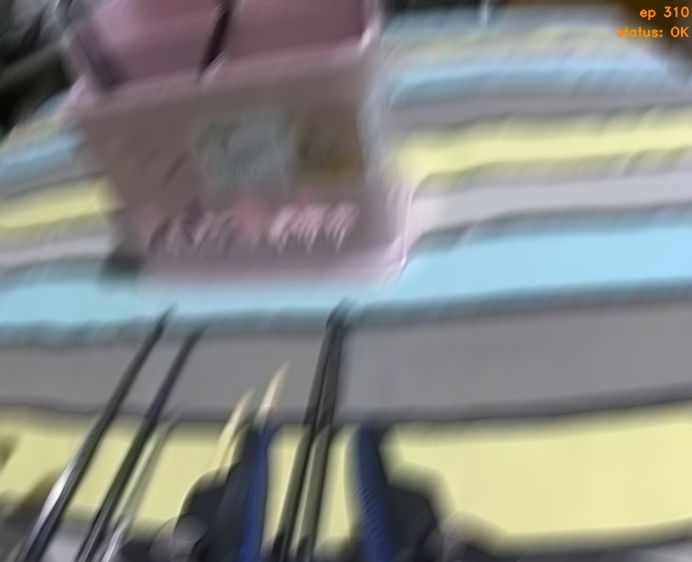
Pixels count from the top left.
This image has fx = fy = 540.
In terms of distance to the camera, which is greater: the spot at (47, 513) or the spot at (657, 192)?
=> the spot at (657, 192)
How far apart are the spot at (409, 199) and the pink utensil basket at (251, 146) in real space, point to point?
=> around 10.0 centimeters
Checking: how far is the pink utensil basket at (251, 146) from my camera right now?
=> around 21.0 centimeters
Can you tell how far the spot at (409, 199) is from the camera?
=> around 27.9 centimeters
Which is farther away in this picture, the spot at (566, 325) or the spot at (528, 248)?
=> the spot at (528, 248)
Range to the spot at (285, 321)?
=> around 23.9 centimeters
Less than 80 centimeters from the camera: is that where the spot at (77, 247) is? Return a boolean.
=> true
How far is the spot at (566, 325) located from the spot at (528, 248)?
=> around 4.8 centimeters
